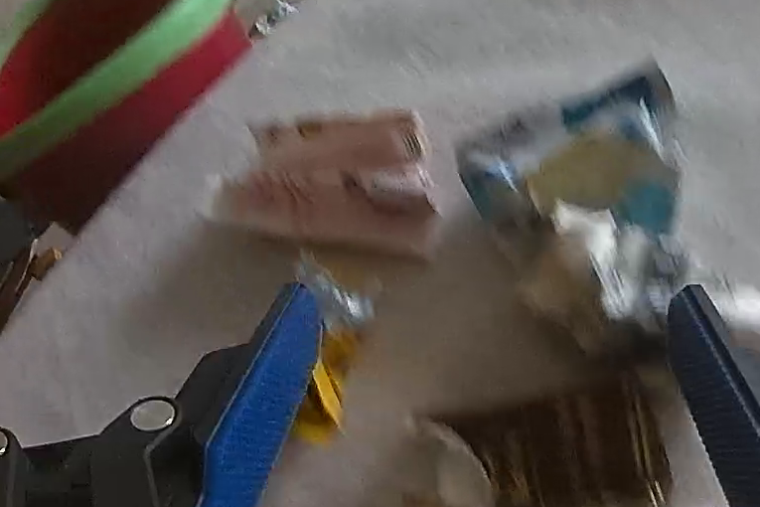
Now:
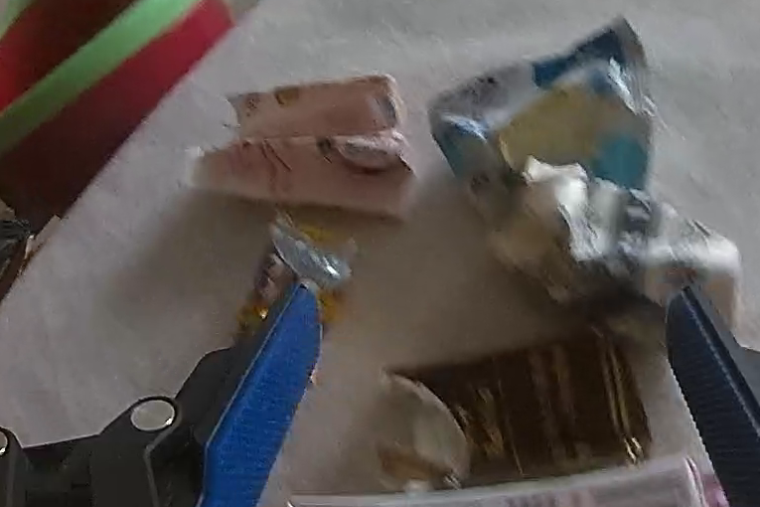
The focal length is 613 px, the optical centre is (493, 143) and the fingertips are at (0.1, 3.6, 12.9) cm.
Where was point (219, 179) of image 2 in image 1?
[239, 213]
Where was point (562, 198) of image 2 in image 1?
[593, 248]
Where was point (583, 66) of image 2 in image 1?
[613, 111]
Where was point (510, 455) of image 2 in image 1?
[536, 503]
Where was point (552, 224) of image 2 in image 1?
[582, 275]
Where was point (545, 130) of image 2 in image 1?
[575, 176]
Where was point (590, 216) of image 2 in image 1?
[619, 265]
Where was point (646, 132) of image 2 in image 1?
[674, 178]
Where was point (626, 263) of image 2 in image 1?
[654, 315]
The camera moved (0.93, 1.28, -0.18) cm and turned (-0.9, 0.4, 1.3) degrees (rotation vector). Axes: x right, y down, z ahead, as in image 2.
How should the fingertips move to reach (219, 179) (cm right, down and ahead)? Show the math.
Same point in image 1: (239, 213)
Lens distortion: too large to triangulate
Depth by eye ~ 25.2 cm
Right of the camera ~ -12.2 cm
Down from the camera ~ 1.6 cm
Offset = (right, down, depth) - fingertips = (-12.2, 1.6, 25.2) - (0.1, 3.6, 12.9) = (-12.3, -2.0, 12.3) cm
If I closed now, would that point be between the fingertips? no
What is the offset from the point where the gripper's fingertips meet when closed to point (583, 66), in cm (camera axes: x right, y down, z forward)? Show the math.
Same point in image 1: (613, 111)
Lens distortion: small
Corrected for the turn = (613, 111) rotated by (0.9, -0.4, -1.3) degrees = (608, 99)
Parallax in y = 99 - 66 = 33 px
Pixels from centre = 99 - 143 = -44 px
Depth = (focal length * move down - pixels from centre * move ahead) / parallax = (613 * 1.28 - (-44) * (-0.18)) / 33 = (784.64 - 7.92) / 33 = 776.72 / 33 = 23.5 cm
Right of the camera = (x - centre x) * depth / focal length = (583 - 493) * 23.5 / 613 = 3.5 cm
Down from the camera = (y - centre y) * depth / focal length = (66 - 143) * 23.5 / 613 = -3.0 cm
Offset = (right, down, depth) - fingertips = (3.5, -3.0, 23.5) - (0.1, 3.6, 12.9) = (3.4, -6.6, 10.6) cm
If I closed now, would that point be between the fingertips? no
